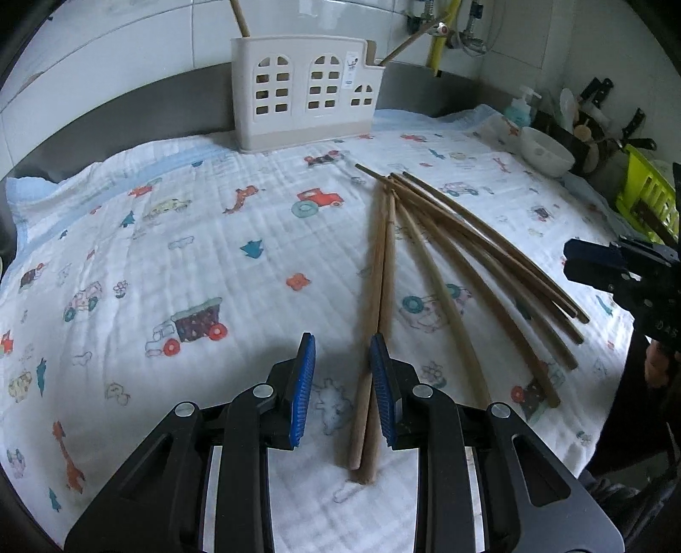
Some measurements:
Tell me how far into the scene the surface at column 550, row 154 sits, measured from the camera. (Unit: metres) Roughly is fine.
0.32 m.
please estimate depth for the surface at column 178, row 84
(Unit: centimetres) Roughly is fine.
22 cm.
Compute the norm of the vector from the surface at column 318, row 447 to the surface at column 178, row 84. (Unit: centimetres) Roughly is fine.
40 cm.
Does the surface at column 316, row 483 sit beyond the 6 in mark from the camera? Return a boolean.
False
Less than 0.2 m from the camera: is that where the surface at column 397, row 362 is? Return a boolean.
True
